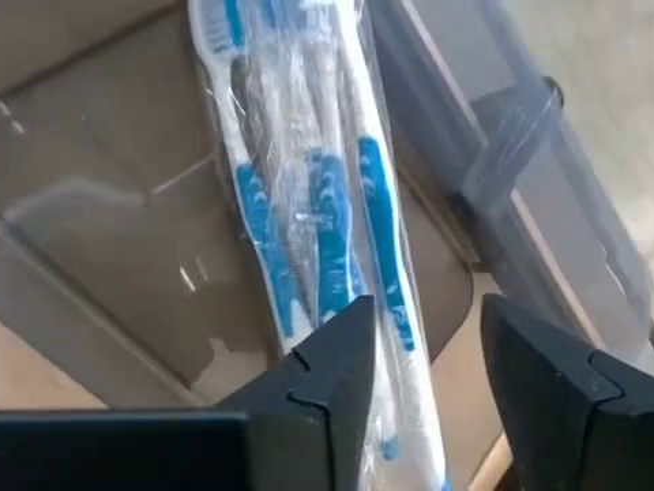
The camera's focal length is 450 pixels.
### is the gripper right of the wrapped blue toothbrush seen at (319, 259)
yes

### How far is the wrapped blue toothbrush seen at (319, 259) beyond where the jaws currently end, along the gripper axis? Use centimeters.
2.6

